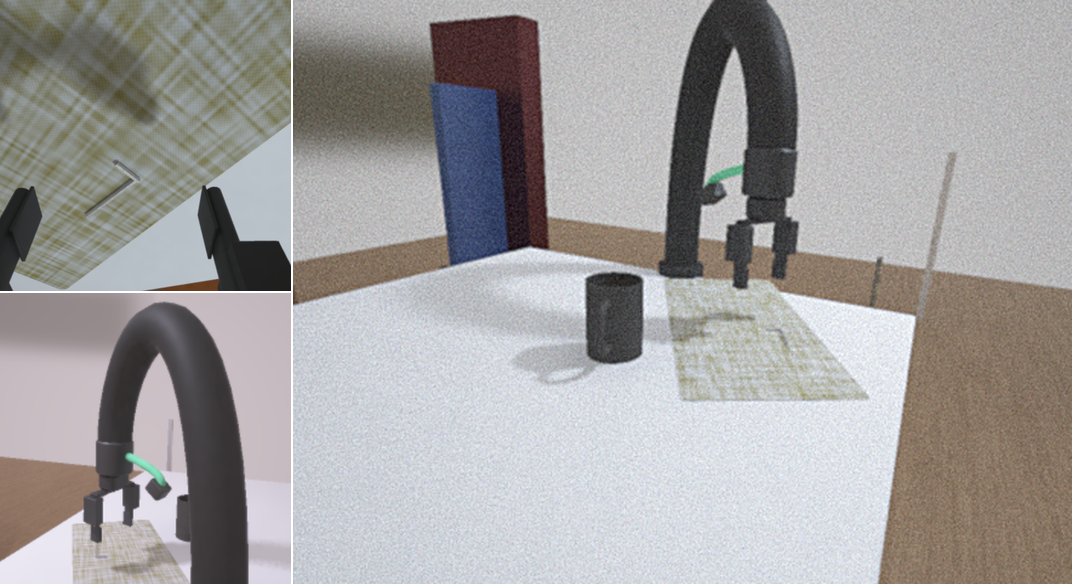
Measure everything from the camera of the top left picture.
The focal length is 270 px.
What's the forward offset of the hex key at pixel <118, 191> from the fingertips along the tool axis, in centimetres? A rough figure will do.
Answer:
6 centimetres
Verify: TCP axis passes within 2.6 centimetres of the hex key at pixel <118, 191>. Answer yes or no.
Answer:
no
